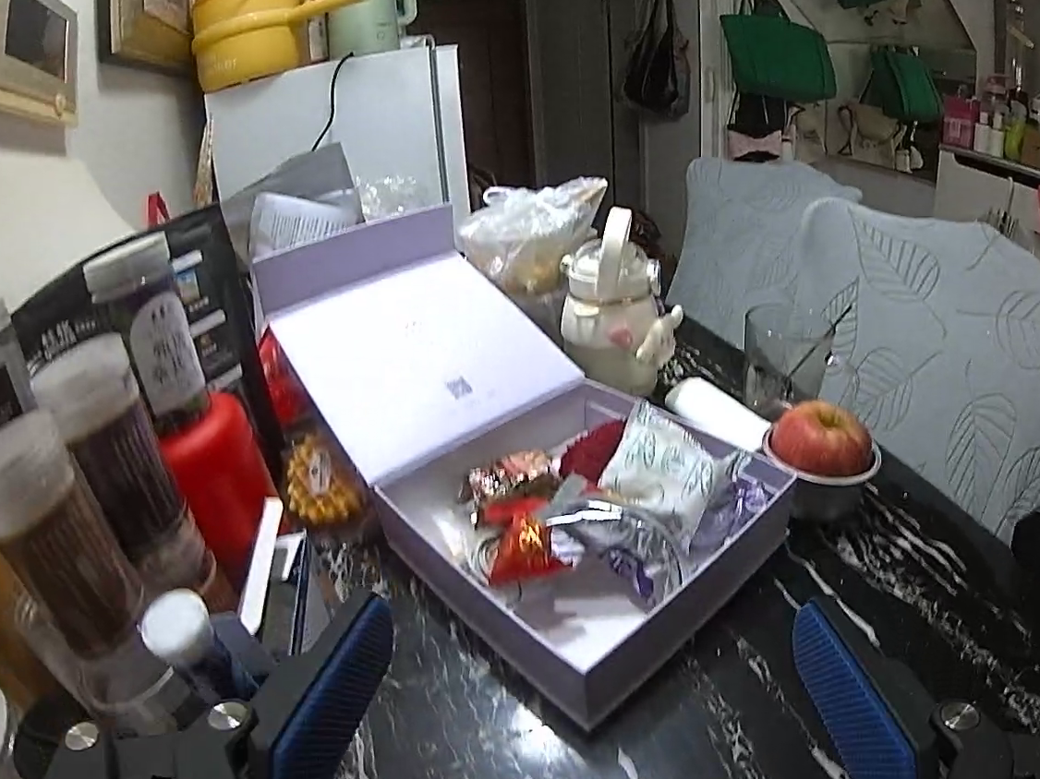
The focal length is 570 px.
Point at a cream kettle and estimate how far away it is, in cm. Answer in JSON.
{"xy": [618, 331], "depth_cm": 51.6}
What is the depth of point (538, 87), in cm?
337.0
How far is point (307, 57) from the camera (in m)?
0.86
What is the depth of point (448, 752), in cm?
28.0
